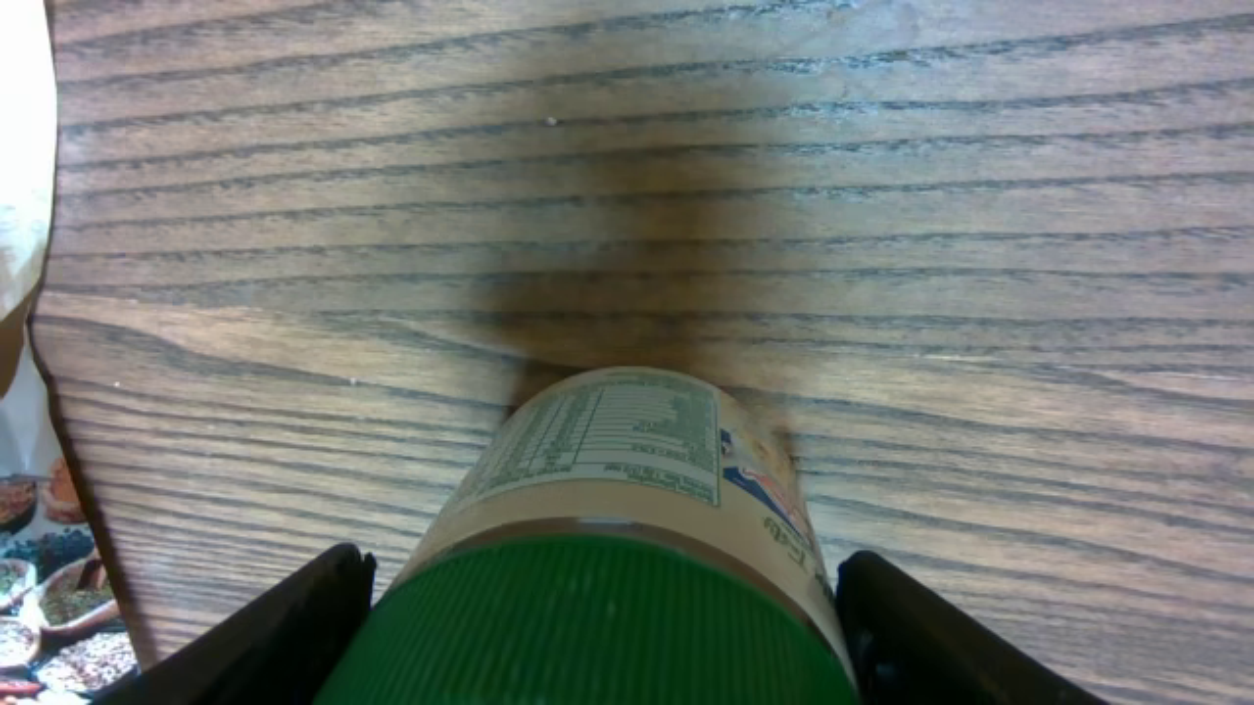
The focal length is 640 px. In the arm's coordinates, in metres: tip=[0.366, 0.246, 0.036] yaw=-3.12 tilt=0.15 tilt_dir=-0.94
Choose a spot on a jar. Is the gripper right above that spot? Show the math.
Jar: pixel (612, 586)
Spot straight below the gripper: (639, 455)
Gap right in the picture ~ 0.001 m
Gap up in the picture ~ 0.018 m, ignoring height (the point only appears below the landing spot because of the viewpoint)
Picture right, in the arm's axes = (cos(yaw), sin(yaw)) = (cos(-3.12), sin(-3.12)) = (-1.000, -0.022)
Picture up, in the arm's axes = (-sin(yaw), cos(yaw)) = (0.022, -1.000)
Move = gap right * picture right + gap up * picture up = 0.001 * (-1.000, -0.022) + 0.018 * (0.022, -1.000) = (-0.001, -0.018) m
New position = tip + move = (0.366, 0.246) + (-0.001, -0.018) = (0.365, 0.228) m
Length of the move = sqrt((-0.001)**2 + (-0.018)**2) = 0.018 m
Lined up (within 0.02 m)? 0.018 < 0.02, so yes
